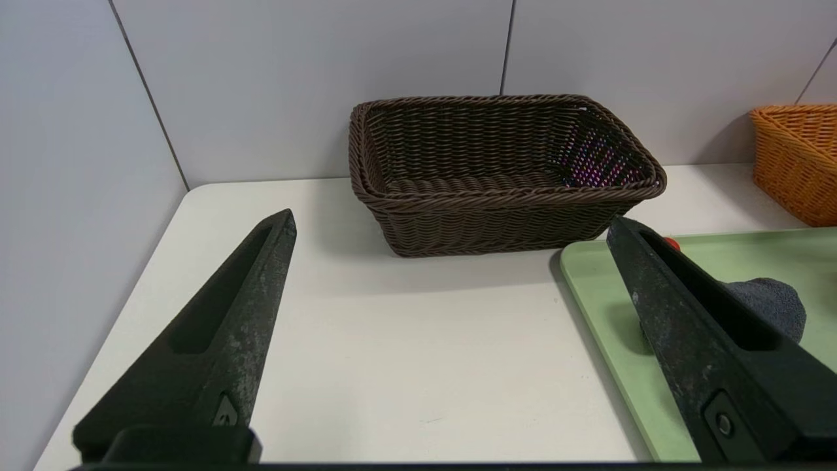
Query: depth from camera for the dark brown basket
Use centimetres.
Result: Roughly 55 centimeters.
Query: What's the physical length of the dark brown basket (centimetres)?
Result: Roughly 29 centimeters.
